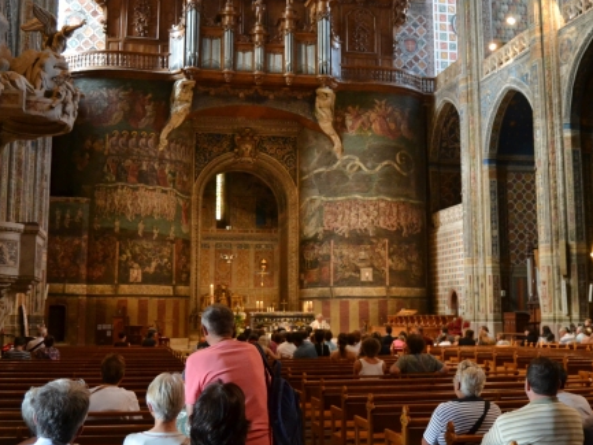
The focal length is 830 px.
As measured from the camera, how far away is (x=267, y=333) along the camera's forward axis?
88.9ft

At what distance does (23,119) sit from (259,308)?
17953 millimetres

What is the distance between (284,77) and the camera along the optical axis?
93.4 ft

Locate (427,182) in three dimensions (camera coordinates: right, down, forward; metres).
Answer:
(4.90, -1.48, 30.75)

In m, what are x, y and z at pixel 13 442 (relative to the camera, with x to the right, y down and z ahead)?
(-1.82, 1.41, 5.44)

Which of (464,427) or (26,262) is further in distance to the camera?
(26,262)

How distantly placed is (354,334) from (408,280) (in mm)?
16575

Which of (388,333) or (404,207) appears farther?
(404,207)

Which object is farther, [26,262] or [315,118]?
[315,118]

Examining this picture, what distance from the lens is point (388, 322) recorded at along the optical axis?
1130 inches

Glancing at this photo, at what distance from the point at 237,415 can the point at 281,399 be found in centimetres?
157

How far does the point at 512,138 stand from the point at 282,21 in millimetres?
9040

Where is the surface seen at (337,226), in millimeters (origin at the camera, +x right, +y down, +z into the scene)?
(1460, 140, 29384)

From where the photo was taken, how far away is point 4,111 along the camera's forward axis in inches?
547

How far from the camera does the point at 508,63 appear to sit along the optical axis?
977 inches

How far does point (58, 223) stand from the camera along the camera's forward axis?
27.3m

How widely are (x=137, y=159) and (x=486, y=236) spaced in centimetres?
1195

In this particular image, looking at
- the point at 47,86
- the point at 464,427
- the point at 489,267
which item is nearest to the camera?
the point at 464,427

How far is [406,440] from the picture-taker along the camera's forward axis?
18.2 ft

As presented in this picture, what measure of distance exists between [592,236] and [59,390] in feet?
66.1

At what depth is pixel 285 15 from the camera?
28.9 m

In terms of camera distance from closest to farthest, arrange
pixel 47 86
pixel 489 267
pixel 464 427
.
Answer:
1. pixel 464 427
2. pixel 47 86
3. pixel 489 267

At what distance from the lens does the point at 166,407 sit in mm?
4078
